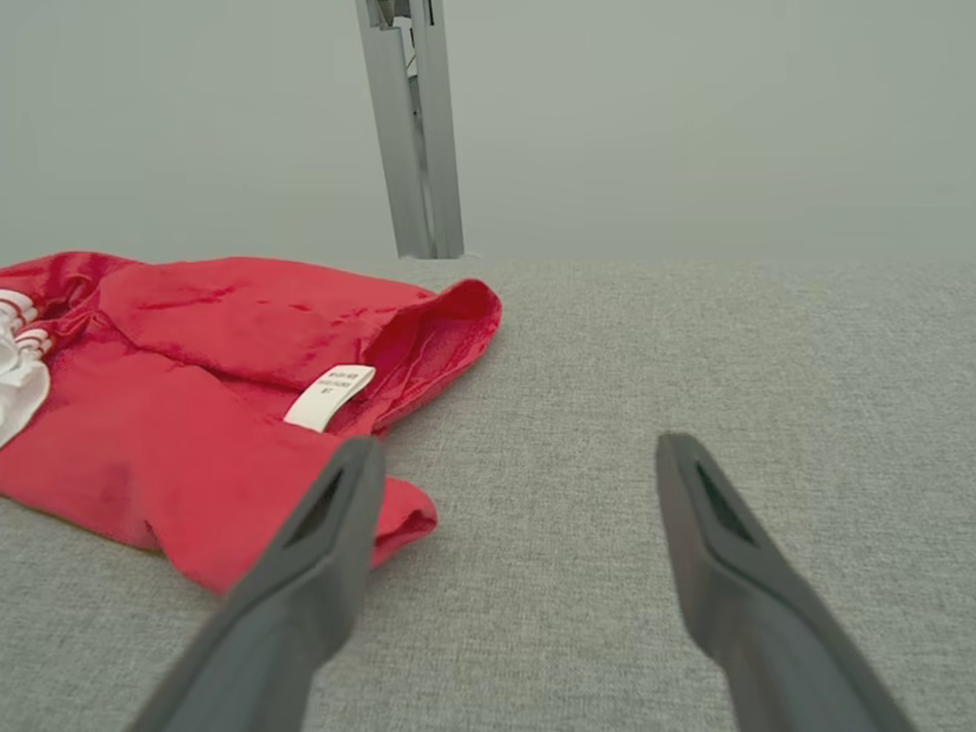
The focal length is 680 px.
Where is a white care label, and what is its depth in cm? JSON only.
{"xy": [343, 379], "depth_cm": 25.6}
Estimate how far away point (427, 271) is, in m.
0.41
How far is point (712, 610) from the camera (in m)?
0.08
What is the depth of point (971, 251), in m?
0.69
